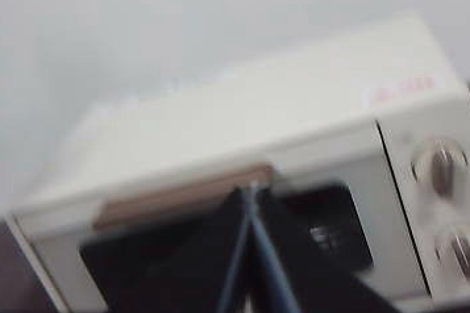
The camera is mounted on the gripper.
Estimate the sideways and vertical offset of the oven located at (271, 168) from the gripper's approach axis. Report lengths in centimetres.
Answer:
It's 1.2 centimetres right and 13.4 centimetres down in the gripper's frame.
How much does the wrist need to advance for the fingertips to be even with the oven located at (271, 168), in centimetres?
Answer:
25.4 centimetres ahead.
